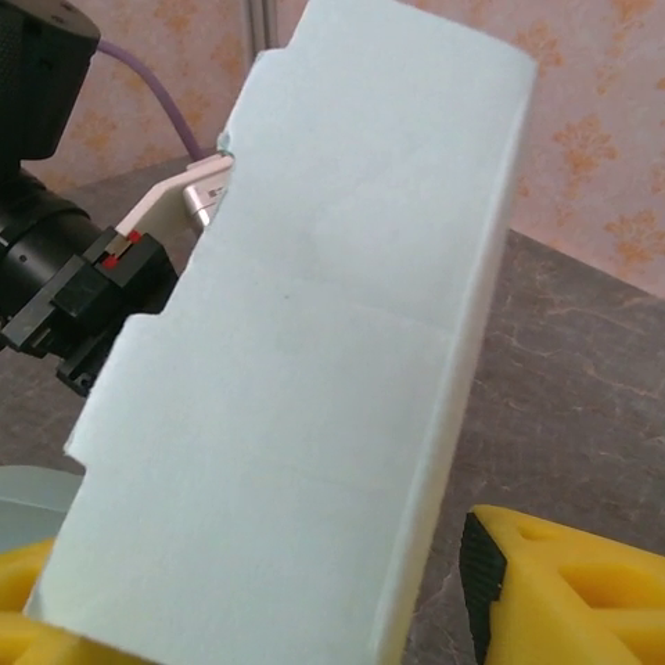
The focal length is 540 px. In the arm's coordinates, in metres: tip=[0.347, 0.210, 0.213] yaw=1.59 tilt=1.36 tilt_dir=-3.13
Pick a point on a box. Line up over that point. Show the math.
Box: at (305, 387)
Where the gripper would land: (326, 531)
Error right in the image ~ -0.002 m
Error up in the image ~ -0.008 m, after correcting for the viewing angle (in raw pixels, the point is above the landing spot)
Image right, in the arm's axes = (cos(yaw), sin(yaw)) = (cos(1.59), sin(1.59)) = (-0.019, 1.000)
Image up, in the arm's axes = (-sin(yaw), cos(yaw)) = (-1.000, -0.019)
Move = error right * image right + error up * image up = -0.002 * (-0.019, 1.000) + (-0.008) * (-1.000, -0.019) = (0.008, -0.002) m
Target = tip + move = (0.347, 0.210) + (0.008, -0.002) = (0.355, 0.208) m
Distance to move = sqrt(0.008**2 + (-0.002)**2) = 0.008 m
Already lined up (within 0.02 m)? 0.008 < 0.02, so yes
